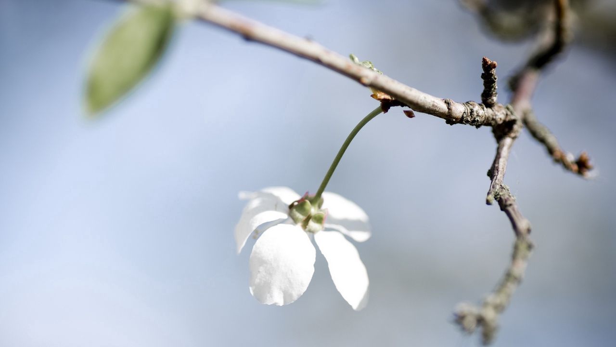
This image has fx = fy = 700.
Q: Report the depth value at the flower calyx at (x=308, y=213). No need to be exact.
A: 137 mm
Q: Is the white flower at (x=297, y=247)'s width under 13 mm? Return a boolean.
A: false
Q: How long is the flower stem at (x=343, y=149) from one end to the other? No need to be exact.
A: 20 mm
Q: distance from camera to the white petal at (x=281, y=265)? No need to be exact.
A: 124 mm
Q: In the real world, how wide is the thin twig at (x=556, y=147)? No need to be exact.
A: 3 mm
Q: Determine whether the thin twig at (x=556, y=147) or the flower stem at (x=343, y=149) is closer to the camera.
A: the flower stem
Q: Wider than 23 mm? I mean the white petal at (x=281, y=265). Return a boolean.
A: false
